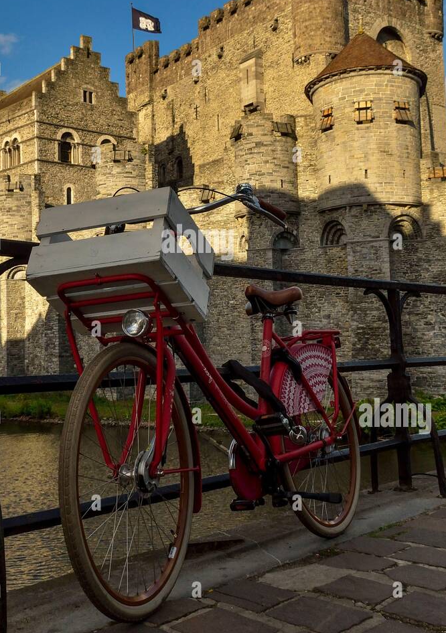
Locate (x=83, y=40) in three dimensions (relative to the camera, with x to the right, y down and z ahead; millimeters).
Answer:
(-8943, -17693, 42739)

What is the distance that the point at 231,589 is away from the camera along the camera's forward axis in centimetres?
265

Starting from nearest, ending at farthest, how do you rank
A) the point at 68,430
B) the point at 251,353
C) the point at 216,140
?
the point at 68,430 → the point at 251,353 → the point at 216,140

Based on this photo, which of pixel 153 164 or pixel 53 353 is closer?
pixel 53 353

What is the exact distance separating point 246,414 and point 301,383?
499 millimetres

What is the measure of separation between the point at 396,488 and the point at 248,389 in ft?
13.1

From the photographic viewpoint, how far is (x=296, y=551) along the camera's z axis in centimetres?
318

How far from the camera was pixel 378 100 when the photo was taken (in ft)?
78.4

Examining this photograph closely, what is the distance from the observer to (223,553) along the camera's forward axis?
10.3 ft

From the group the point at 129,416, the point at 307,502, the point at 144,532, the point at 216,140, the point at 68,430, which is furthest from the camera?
the point at 216,140

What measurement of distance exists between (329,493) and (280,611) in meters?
0.75

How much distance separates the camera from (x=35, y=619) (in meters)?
2.34

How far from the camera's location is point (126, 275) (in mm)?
2238

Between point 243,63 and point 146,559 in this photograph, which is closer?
point 146,559

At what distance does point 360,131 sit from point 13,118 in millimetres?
26194

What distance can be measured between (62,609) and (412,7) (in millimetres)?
36246

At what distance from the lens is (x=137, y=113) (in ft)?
145

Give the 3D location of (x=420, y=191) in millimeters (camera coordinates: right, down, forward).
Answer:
(6939, -4430, 24229)

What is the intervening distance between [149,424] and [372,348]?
2147cm

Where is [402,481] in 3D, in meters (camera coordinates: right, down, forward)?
(1.14, 1.05, 4.51)

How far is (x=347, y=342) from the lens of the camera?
24.6 metres

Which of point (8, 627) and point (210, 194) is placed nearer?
point (8, 627)

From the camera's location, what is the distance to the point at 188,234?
2.49 meters
